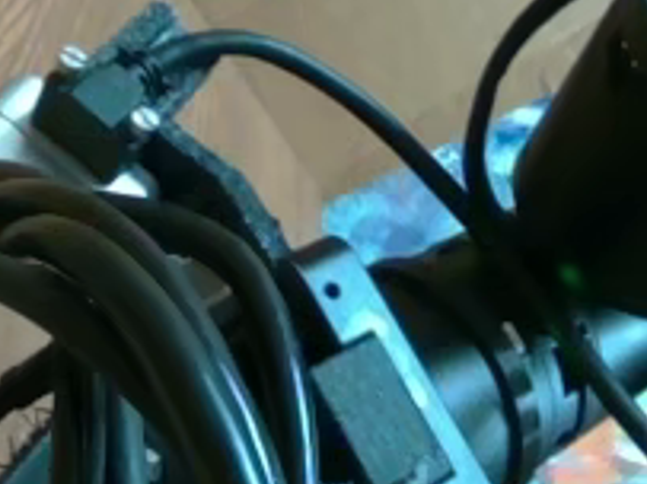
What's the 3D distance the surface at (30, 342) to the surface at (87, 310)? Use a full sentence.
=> The direct distance between the surface at (30, 342) and the surface at (87, 310) works out to 0.349 meters.
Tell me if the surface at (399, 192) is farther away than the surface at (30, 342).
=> yes
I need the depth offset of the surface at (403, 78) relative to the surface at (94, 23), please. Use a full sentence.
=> The range offset of the surface at (403, 78) beyond the surface at (94, 23) is 0.280 meters.
